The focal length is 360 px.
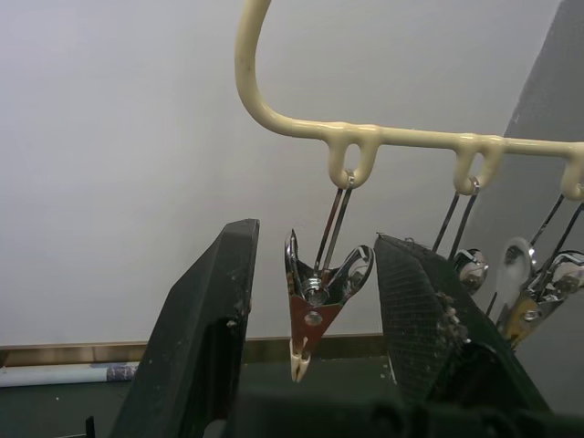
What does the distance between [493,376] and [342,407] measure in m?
0.03

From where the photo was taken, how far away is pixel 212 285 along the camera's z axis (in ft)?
0.23

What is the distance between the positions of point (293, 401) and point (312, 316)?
0.09 metres

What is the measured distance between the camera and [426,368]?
0.225 ft

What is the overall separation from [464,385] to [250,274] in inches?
1.77

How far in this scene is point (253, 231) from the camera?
88 millimetres

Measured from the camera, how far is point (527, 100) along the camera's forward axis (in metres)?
0.81

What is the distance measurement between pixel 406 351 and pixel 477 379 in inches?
0.72

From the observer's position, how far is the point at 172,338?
0.06 meters

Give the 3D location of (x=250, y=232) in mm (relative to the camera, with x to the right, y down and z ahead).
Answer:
(-10, 3, 87)

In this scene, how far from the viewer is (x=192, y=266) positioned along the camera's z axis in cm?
7.8

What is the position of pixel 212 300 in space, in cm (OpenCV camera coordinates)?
(-1.4, 1.5, 6.5)

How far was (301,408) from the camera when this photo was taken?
47mm

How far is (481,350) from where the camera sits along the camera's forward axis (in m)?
0.06

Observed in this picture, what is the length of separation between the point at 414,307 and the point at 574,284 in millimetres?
168

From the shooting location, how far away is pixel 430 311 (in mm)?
71

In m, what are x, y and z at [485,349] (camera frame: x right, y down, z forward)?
(0.033, 0.023, 0.060)

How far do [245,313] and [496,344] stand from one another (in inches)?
1.76
